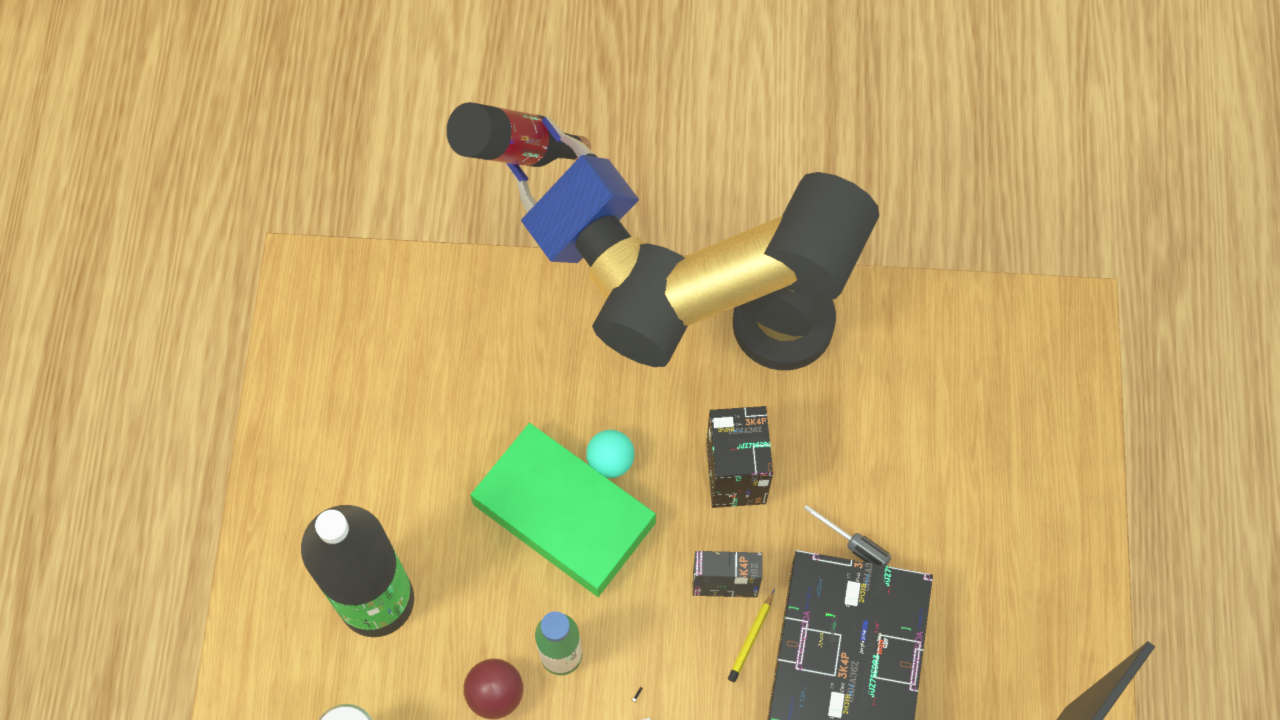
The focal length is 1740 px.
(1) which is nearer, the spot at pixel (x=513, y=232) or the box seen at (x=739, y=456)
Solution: box seen at (x=739, y=456)
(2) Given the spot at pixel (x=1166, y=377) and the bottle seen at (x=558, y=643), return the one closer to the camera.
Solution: bottle seen at (x=558, y=643)
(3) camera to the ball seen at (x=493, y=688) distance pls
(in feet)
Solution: 6.2
